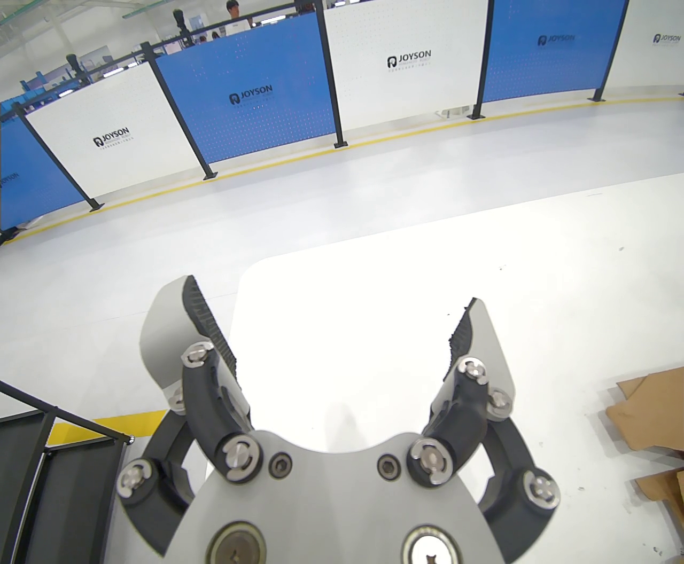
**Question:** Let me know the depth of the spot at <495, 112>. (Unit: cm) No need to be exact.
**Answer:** Estimated at 267 cm.

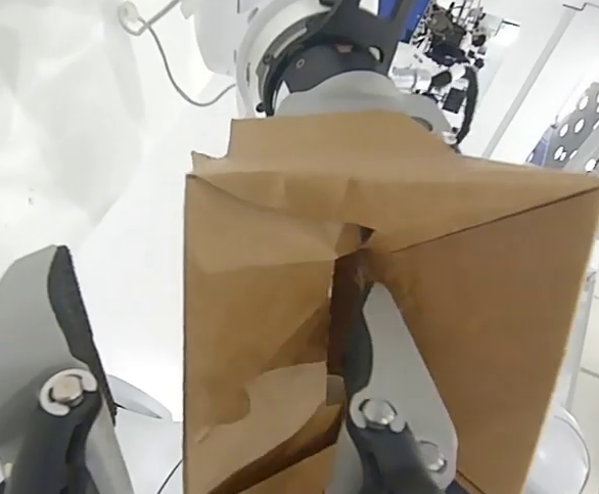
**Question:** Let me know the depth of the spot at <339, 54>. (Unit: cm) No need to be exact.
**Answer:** Estimated at 23 cm.

